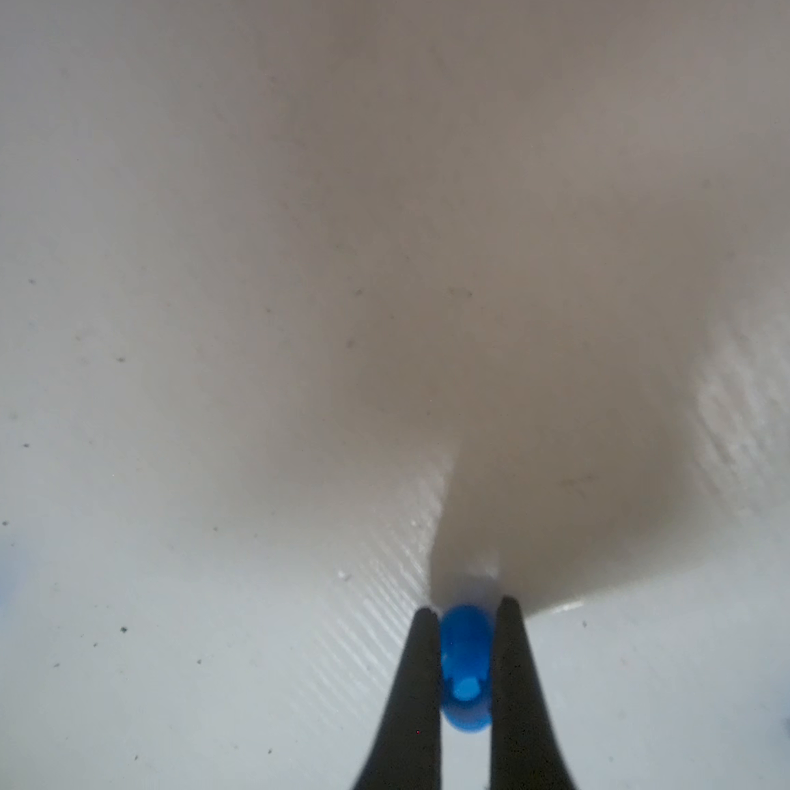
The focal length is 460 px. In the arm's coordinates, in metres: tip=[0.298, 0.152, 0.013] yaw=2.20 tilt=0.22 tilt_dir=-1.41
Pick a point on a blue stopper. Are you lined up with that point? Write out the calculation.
Blue stopper: pixel (467, 626)
Going straight down, the gripper lands at: (458, 623)
Error right in the picture ≈ 0.001 m
Error up in the picture ≈ -0.002 m
Picture right, in the arm's axes = (cos(yaw), sin(yaw)) = (cos(2.20), sin(2.20)) = (-0.589, 0.808)
Picture up, in the arm's axes = (-sin(yaw), cos(yaw)) = (-0.808, -0.589)
Move = error right · picture right + error up · picture up = 0.001 · (-0.589, 0.808) + (-0.002) · (-0.808, -0.589) = (0.001, 0.002) m
Target = tip + move = (0.298, 0.152) + (0.001, 0.002) = (0.299, 0.154) m
Length of the move = √(0.001² + 0.002²) = 0.002 m
Lined up (within 0.02 m)? 0.002 < 0.02, so yes
